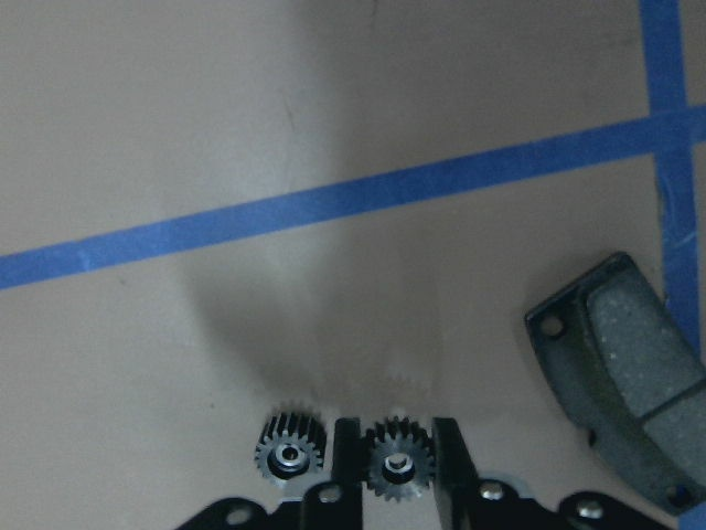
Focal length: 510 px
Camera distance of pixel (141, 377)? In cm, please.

Roughly 16.4 centimetres

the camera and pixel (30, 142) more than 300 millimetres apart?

Nope

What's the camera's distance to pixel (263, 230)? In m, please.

Roughly 0.151 metres

